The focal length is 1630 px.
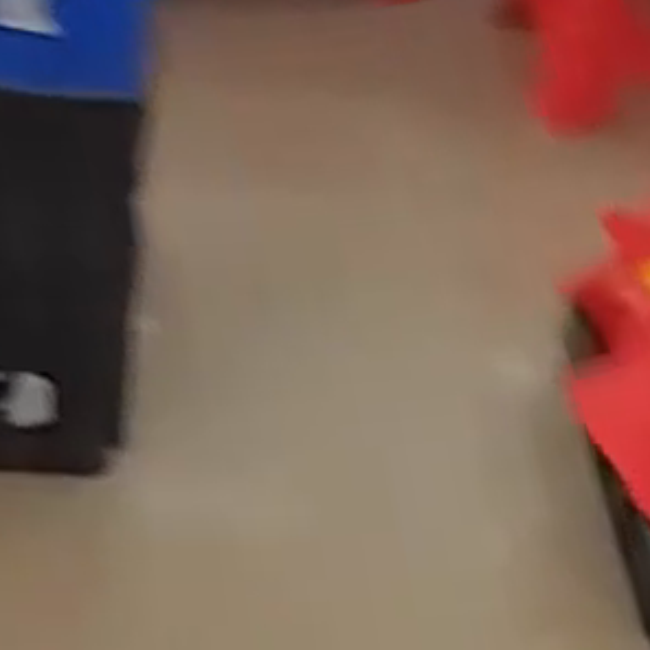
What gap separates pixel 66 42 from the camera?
4.585 feet

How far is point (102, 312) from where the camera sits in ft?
5.102

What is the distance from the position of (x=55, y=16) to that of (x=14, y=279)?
10.94 inches

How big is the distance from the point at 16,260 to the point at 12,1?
26.7cm

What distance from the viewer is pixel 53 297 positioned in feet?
5.053

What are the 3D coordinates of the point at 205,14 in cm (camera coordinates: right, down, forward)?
(-19.4, -50.3, 262.9)

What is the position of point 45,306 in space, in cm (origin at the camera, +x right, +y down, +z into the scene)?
(-26.6, -1.8, 154.8)

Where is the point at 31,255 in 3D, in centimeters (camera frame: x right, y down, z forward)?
(-27.4, -6.5, 152.1)

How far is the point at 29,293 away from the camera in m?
1.540

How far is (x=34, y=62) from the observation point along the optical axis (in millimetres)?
1414

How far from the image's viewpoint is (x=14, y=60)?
1.412m

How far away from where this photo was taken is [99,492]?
2524 mm

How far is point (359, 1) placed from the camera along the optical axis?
99.77 inches

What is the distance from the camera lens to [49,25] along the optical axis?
4.548 ft
